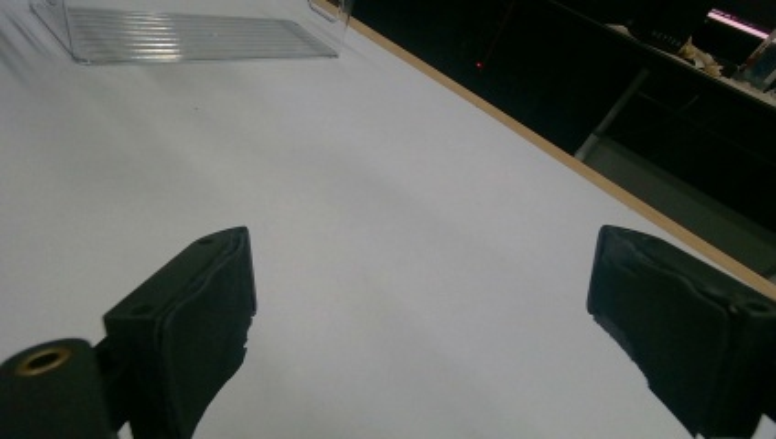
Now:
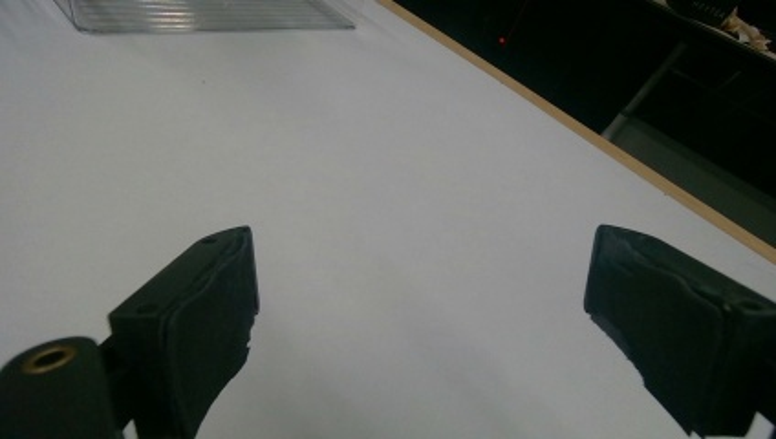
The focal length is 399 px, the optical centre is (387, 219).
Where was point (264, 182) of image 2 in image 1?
[256, 201]
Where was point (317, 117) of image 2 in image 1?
[304, 141]
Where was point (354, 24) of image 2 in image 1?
[337, 53]
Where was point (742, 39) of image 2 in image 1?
[697, 65]
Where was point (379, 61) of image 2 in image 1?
[362, 87]
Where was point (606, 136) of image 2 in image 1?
[579, 155]
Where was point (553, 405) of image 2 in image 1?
[529, 402]
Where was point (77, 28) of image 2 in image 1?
[75, 59]
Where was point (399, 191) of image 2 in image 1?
[383, 208]
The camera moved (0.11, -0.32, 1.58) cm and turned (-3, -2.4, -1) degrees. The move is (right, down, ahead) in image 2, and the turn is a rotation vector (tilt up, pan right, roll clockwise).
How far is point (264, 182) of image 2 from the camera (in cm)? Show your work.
Same point in image 1: (256, 201)
Lens distortion: small
Without the rotation = (256, 201) rotated by (3, 2.4, 1) degrees = (274, 178)
Shift in x = 274 - 264 = 10 px
Pixels from centre = 274 - 387 = -113 px
Depth = (focal length * move right - pixels from centre * move ahead) / shift = (399 * 0.11 - (-113) * 1.58) / 10 = (43.89 - (-178.54)) / 10 = 222.43 / 10 = 22.2 cm
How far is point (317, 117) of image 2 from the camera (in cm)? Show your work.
Same point in image 1: (304, 141)
Lens distortion: small
Without the rotation = (304, 141) rotated by (3, 2.4, 1) degrees = (322, 118)
Shift in x = 322 - 317 = 5 px, too small to triangulate
Depth ≈ 27.7 cm
